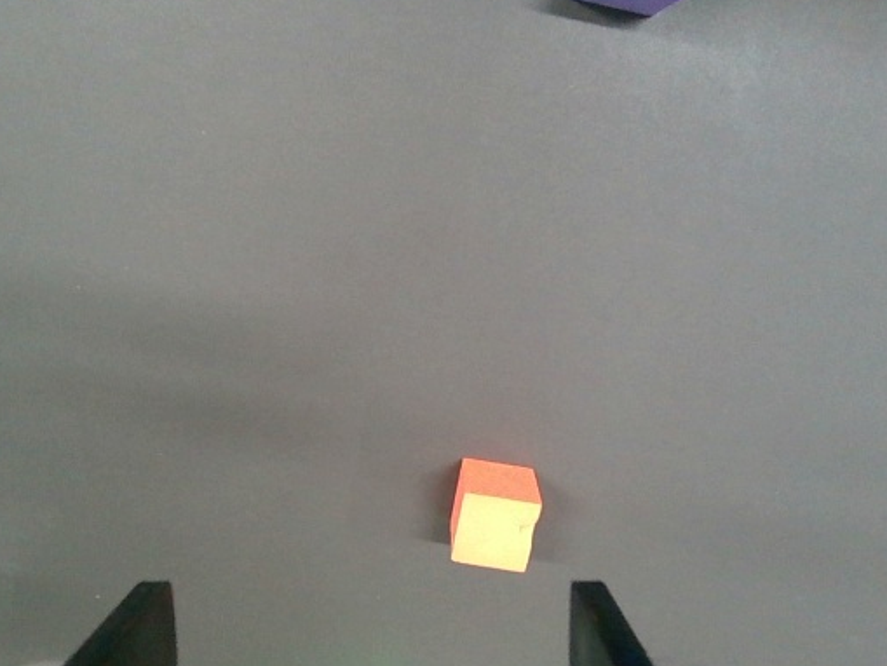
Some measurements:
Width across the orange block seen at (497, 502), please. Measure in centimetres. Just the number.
6.3
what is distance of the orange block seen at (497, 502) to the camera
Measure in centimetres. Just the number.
51.8
